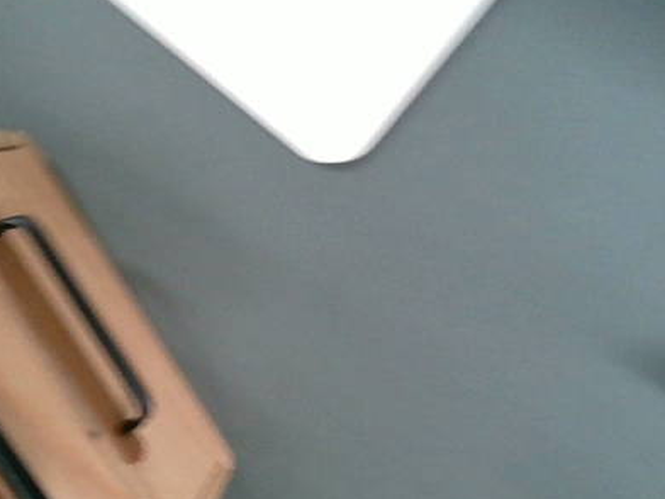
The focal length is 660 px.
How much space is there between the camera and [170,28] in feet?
1.67

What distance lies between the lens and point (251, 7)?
1.647 feet

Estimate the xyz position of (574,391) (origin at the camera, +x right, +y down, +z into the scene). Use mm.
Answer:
(193, 115, 538)

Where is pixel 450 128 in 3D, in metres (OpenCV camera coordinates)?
(0.087, -0.090, 0.509)

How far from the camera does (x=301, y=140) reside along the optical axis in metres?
0.52

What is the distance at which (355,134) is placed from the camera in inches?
20.20

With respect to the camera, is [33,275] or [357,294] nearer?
[33,275]

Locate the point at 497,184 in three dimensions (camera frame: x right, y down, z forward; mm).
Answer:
(123, -48, 514)

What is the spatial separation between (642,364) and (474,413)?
13.4 cm

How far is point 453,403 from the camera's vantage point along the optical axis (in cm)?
54.9

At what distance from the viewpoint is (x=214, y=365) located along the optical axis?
1.843 feet

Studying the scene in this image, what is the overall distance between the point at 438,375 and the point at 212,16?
336 millimetres

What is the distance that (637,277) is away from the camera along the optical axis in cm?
51.8

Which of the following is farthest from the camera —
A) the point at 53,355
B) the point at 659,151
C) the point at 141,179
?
the point at 141,179

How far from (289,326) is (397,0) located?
0.26 m

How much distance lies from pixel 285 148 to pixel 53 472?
0.30m

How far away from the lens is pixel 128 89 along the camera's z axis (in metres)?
0.52

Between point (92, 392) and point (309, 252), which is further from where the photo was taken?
point (309, 252)

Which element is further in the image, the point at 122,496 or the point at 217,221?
the point at 217,221

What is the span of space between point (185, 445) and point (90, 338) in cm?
13.5

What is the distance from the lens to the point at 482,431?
55.2 centimetres

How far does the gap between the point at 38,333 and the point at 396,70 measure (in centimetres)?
31.6

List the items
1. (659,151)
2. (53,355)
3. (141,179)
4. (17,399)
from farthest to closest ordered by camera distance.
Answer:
(141,179) > (659,151) > (53,355) > (17,399)
